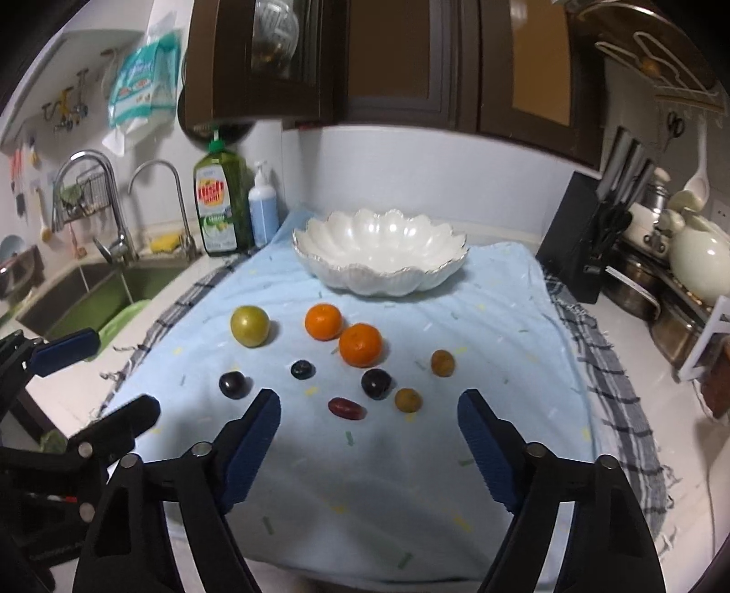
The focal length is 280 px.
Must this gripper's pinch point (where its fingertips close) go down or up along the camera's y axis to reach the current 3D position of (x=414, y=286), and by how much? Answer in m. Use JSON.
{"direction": "up", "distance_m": 0.072}

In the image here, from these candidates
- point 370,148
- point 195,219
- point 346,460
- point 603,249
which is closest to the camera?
point 346,460

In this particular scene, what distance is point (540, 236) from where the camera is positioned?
0.554m

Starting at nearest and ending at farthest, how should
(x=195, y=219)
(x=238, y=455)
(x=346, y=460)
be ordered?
(x=238, y=455) → (x=346, y=460) → (x=195, y=219)

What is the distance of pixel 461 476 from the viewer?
0.189m

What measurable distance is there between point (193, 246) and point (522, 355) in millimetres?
681

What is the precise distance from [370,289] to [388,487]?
0.807 ft

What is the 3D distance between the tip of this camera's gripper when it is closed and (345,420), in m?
0.125

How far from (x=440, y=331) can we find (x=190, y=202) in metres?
0.682

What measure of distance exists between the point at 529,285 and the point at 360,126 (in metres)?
0.449

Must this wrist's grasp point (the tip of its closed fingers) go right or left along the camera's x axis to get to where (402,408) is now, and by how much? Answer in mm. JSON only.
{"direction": "right", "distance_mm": 29}

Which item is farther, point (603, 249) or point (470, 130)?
point (470, 130)

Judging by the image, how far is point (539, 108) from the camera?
1.425 feet

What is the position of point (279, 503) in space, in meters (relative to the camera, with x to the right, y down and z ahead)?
(-0.067, 0.141, 0.167)

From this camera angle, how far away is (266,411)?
0.096 meters

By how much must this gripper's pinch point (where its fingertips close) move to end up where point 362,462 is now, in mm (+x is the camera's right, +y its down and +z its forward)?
(-6, 82, 73)

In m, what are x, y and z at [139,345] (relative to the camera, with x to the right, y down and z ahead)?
(-0.324, 0.044, 0.297)

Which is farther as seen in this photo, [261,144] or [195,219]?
[195,219]

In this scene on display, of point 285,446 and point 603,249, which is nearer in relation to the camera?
point 285,446

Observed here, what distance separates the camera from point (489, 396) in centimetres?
25.8

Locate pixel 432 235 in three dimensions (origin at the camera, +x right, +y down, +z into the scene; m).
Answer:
(0.120, -0.148, 0.510)

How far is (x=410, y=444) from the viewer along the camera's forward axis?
0.217m

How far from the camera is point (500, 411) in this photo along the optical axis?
0.795ft

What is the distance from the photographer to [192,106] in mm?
228

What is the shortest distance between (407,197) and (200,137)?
49.5 cm

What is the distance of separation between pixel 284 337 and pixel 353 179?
1.238 feet

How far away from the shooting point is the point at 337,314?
32.5 cm
